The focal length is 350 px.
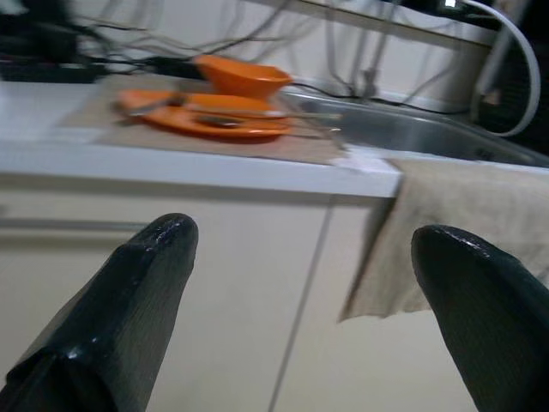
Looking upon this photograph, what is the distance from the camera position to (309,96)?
846 mm

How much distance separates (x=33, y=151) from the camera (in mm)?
318

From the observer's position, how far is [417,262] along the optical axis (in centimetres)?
10.0

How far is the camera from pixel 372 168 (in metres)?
0.43

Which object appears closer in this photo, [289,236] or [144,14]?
[289,236]

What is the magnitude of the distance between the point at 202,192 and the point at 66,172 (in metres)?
0.13

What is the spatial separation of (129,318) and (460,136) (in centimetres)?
97.7

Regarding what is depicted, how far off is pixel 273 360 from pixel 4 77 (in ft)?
1.96

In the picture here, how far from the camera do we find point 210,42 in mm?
807

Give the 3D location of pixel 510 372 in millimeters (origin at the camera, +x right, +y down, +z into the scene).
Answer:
(43, 31, 64)

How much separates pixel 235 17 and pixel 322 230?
1.931 ft

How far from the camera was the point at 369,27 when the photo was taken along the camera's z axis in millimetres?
889

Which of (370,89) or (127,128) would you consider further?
(370,89)

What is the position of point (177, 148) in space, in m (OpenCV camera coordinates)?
(-0.105, -0.061, 0.360)

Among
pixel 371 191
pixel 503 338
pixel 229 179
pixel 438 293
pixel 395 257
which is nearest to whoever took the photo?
pixel 503 338

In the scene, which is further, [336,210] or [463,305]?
[336,210]

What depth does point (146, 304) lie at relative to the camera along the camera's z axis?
0.221ft

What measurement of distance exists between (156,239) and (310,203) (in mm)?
367

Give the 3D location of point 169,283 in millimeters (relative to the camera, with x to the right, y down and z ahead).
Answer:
(-26, 18, 81)

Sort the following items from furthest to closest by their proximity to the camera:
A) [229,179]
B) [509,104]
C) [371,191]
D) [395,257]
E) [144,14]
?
[509,104], [144,14], [395,257], [371,191], [229,179]

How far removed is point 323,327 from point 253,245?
0.722 ft

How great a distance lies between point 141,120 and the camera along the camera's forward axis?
0.41m

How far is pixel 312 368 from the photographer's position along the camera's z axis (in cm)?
62.9
